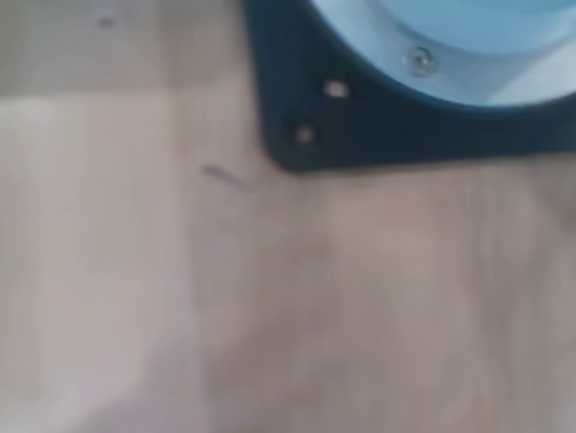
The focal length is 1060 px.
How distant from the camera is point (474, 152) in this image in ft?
1.04

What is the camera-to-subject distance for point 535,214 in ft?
1.05

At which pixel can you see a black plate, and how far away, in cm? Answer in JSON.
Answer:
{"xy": [475, 127], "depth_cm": 30.8}

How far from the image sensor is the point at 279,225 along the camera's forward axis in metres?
0.31

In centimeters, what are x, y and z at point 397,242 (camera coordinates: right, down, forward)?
(3.3, 0.8, 31.5)

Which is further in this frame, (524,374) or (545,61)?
(524,374)

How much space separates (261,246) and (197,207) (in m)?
0.02

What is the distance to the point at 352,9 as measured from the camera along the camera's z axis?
0.30 m

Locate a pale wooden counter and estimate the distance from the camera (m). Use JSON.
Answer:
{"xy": [441, 379], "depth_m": 0.312}

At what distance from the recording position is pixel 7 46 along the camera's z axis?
0.31 meters

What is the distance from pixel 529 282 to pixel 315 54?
0.307ft

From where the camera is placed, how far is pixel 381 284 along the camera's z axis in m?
0.31

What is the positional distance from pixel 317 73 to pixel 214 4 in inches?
1.45

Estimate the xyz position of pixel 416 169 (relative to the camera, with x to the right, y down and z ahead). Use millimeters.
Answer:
(39, -14, 318)

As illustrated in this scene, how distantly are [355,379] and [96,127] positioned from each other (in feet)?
0.34

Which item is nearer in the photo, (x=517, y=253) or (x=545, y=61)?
(x=545, y=61)

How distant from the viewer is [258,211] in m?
0.31

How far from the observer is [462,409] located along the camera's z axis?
312mm
